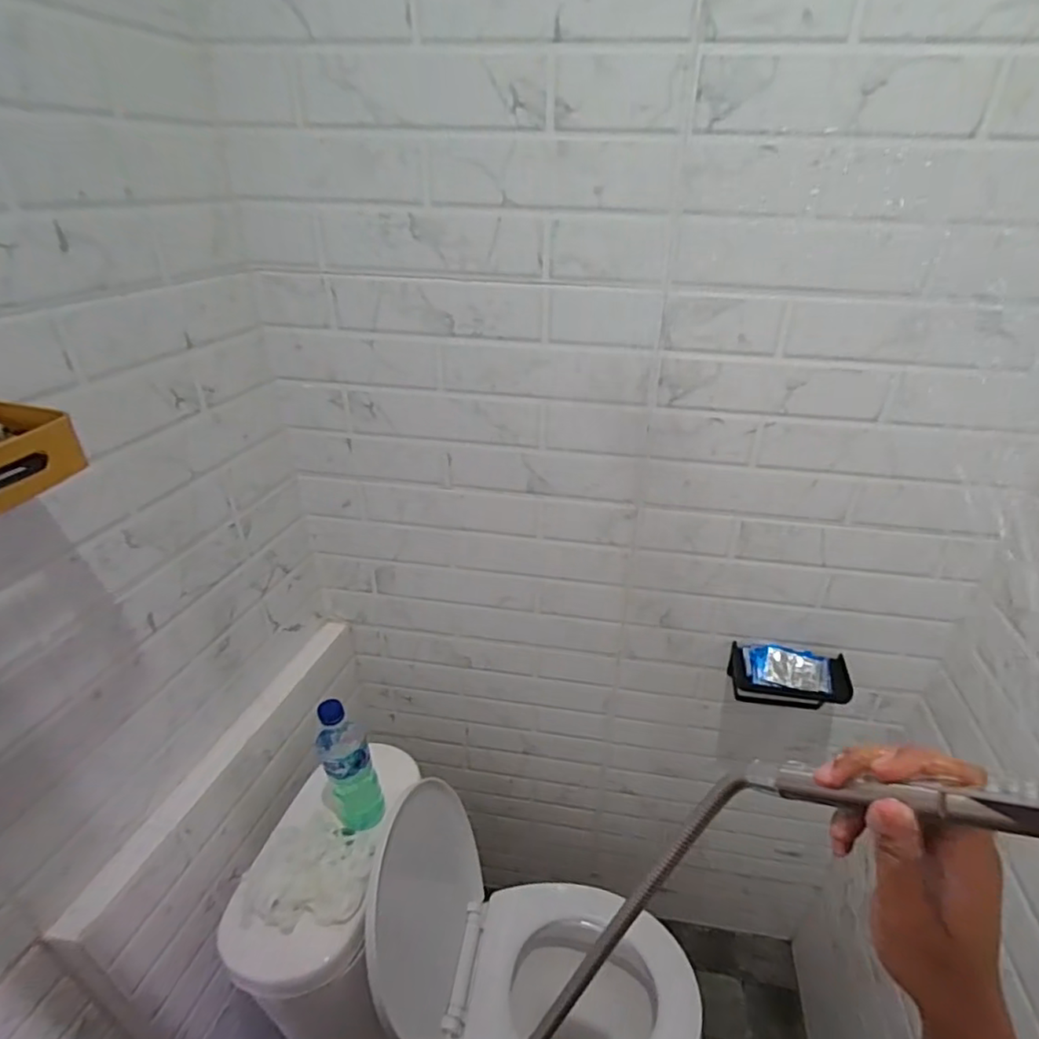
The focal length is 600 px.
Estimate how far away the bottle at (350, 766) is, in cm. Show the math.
Opposite edges: (326, 699), (365, 830)
True size: about 19.0 cm
Apparent size = sqrt((365 - 326)^2 + (830 - 699)^2) = 137 px
Depth = focal length * true size / apparent size = 600 * 19.0 / 137 = 83.2 cm
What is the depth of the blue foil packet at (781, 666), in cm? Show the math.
Opposite edges: (743, 661), (830, 674)
True size: about 14.2 cm
Apparent size = sqrt((830 - 743)^2 + (674 - 661)^2) = 88 px
Depth = focal length * true size / apparent size = 600 * 14.2 / 88 = 96.8 cm
